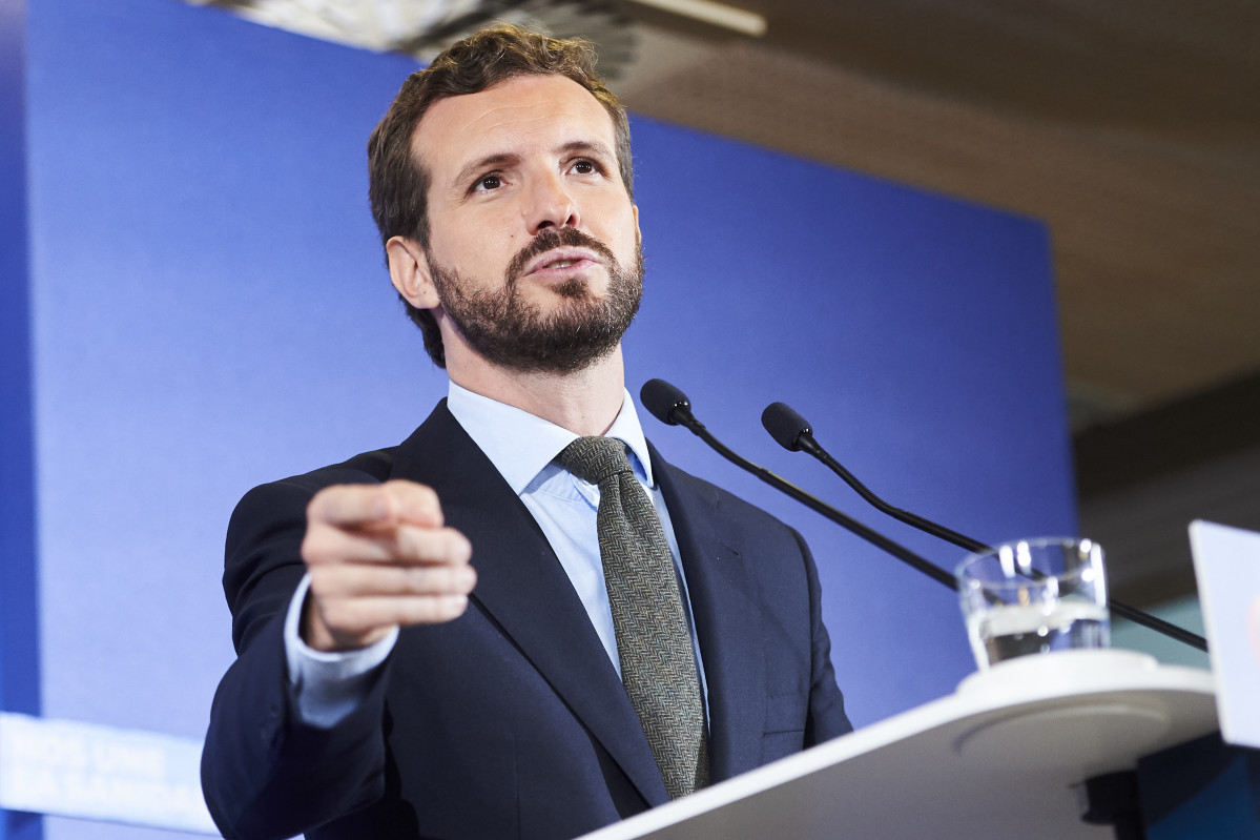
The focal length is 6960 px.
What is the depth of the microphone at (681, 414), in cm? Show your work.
Edge pixels: (646, 381), (952, 589)
Real span across the line of sight ≈ 19.2 cm
Span in the image = √((952 - 646)² + (589 - 381)²) = 370 px
Depth = focal length × real span / span in the image = 6960 × 19.2 / 370 = 361.2 cm
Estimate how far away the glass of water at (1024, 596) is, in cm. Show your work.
Edge pixels: (961, 611), (1106, 584)
Real span across the line of sight ≈ 6.9 cm
Span in the image = √((1106 - 961)² + (611 - 584)²) = 147 px
Depth = focal length × real span / span in the image = 6960 × 6.9 / 147 = 326.7 cm
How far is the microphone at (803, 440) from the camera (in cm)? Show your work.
Edge pixels: (766, 408), (1201, 650)
Real span across the line of sight ≈ 25.5 cm
Span in the image = √((1201 - 766)² + (650 - 408)²) = 498 px
Depth = focal length × real span / span in the image = 6960 × 25.5 / 498 = 356.4 cm
